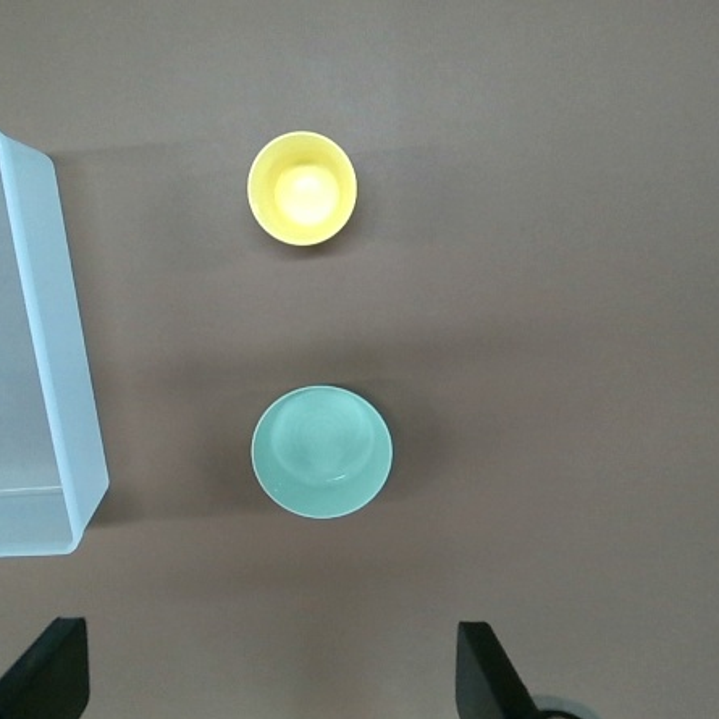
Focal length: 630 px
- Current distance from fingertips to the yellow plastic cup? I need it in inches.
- 16.4 in
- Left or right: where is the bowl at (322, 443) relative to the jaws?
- Right
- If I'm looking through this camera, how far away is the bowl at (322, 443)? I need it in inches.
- 22.7 in
